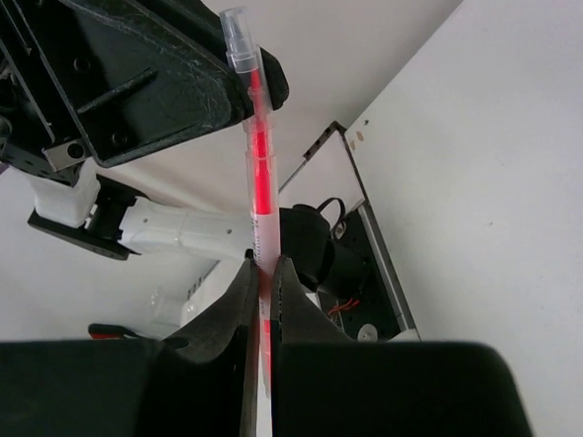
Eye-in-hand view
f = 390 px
Estimate the distance that separates the spot at pixel (404, 212) and the spot at pixel (379, 318). Give it in cm. 13.2 cm
Is the spot at pixel (461, 114) located more distant from the camera compared to the spot at pixel (244, 387)? yes
distance the spot at pixel (430, 2) and the spot at pixel (434, 271)
Give it in cm. 41.4 cm
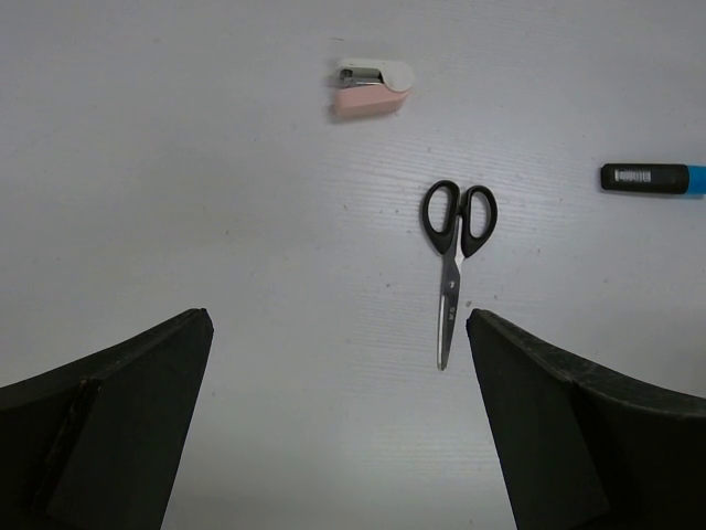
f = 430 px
Estimate the distance that separates the spot at pixel (213, 261) and the spot at pixel (396, 328). Give it in cm. 15.7 cm
Is the spot at pixel (120, 437) located more distant from the camera compared to the spot at pixel (150, 244)? no
distance the spot at pixel (570, 447) and the spot at pixel (239, 279)
Give it in cm. 29.5 cm
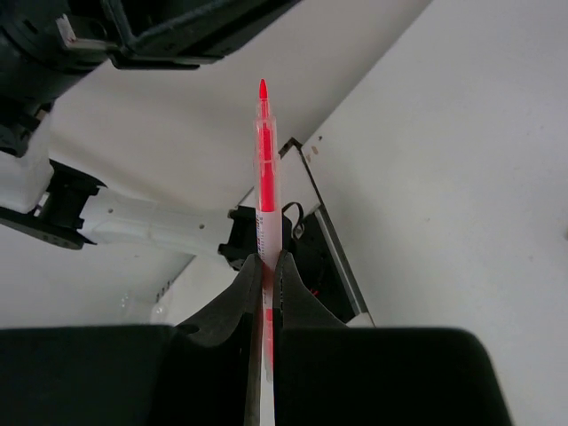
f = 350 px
Estimate the distance that separates the spot at pixel (16, 51) and the spot at pixel (138, 384). Give it in cm. 20.7 cm
Is the spot at pixel (16, 51) located more distant from the camera compared to the spot at pixel (373, 52)? no
distance the spot at pixel (476, 268) and the spot at pixel (373, 52)
Give it in cm. 45.0 cm
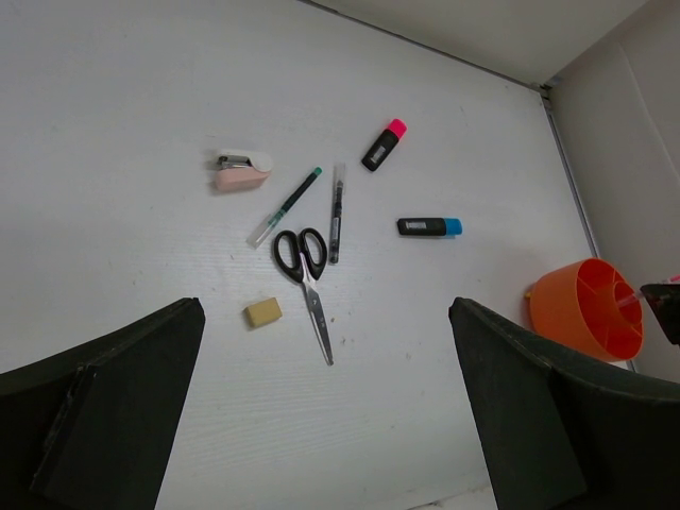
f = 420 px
Estimate the distance that separates the spot at pixel (405, 283) and the spot at pixel (149, 378). Give it in cm. 44.9 cm
Is the spot at pixel (149, 378) located more distant from the camera compared to the spot at pixel (405, 283)? no
distance the spot at pixel (401, 57) and the spot at pixel (577, 332)
Give it in cm. 50.8 cm
